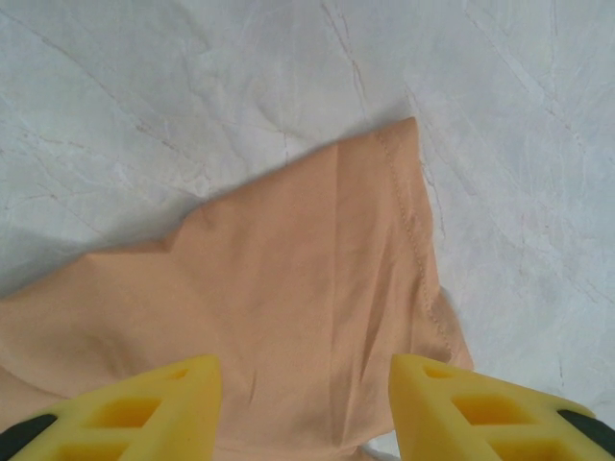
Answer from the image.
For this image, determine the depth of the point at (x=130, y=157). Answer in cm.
13.5 centimeters

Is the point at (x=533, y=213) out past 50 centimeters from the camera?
No

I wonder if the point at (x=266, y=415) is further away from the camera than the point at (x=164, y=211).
Yes

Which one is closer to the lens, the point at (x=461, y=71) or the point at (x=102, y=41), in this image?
The point at (x=102, y=41)

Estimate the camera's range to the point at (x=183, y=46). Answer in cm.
13.3 centimeters

